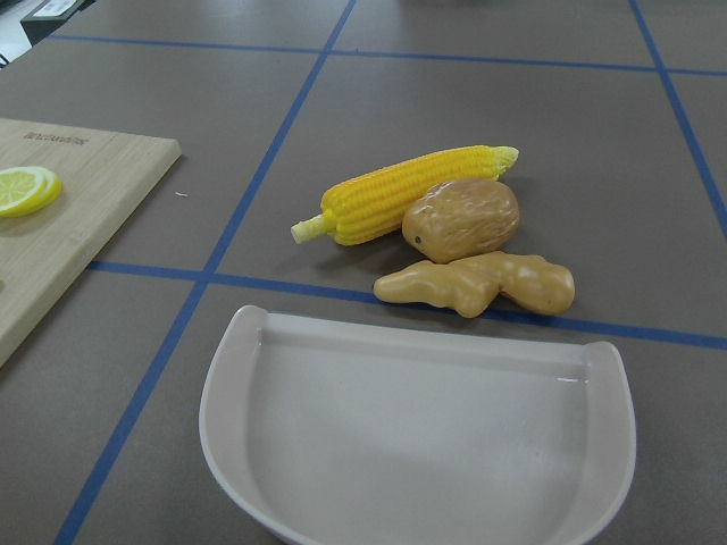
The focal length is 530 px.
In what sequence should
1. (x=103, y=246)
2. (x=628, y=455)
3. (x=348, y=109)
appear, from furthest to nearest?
(x=348, y=109) → (x=103, y=246) → (x=628, y=455)

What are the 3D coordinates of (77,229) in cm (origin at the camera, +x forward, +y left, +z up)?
(41.7, 22.6, 3.6)

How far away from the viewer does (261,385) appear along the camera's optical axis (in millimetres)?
333

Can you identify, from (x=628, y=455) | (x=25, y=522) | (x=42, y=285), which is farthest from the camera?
(x=42, y=285)

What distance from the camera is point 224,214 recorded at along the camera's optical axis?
1.477ft

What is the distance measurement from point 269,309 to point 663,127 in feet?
1.374

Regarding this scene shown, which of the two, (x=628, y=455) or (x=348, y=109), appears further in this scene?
(x=348, y=109)

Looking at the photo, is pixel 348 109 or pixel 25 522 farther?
pixel 348 109

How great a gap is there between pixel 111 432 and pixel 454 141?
1.249ft

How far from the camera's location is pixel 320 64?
632mm

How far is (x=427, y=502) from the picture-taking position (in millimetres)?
280

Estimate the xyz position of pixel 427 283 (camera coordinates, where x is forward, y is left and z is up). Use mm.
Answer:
(356, -43, -5)

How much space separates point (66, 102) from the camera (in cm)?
59.2

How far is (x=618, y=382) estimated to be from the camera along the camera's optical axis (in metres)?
0.288

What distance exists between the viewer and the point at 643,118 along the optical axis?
0.525m

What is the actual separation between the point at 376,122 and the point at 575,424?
0.354 meters

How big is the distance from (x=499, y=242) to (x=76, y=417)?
30.2 centimetres

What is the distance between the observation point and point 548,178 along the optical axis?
46.6cm

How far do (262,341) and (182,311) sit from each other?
2.74 inches

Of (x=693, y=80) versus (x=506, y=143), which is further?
(x=693, y=80)

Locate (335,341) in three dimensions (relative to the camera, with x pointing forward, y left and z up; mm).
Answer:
(350, 19, -43)

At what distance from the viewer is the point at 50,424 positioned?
321 millimetres

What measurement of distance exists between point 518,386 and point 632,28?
567 millimetres
